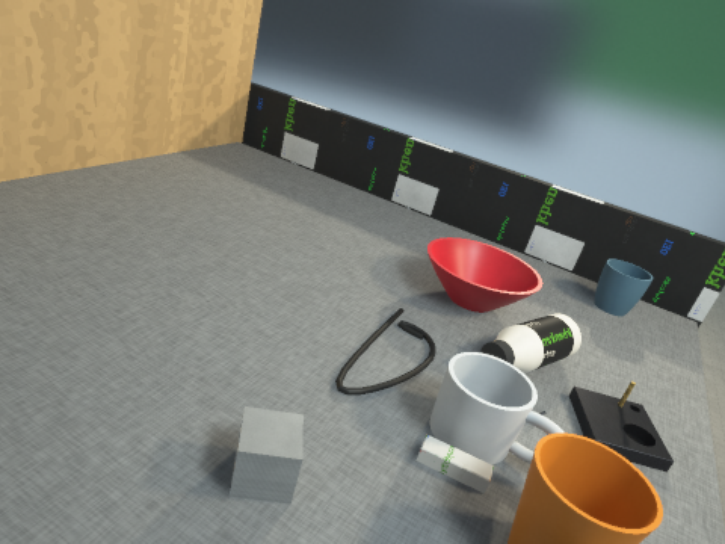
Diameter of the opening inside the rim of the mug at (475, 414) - 6.4 centimetres
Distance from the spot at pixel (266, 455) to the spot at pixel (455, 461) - 15.1 centimetres
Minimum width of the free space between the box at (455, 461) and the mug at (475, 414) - 0.7 centimetres
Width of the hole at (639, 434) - 2.8 centimetres
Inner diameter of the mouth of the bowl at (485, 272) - 13.1 centimetres
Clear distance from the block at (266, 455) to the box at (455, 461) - 9.6 centimetres
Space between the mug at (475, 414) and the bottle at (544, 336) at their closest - 5.1 centimetres
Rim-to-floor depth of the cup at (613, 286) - 5.6 centimetres
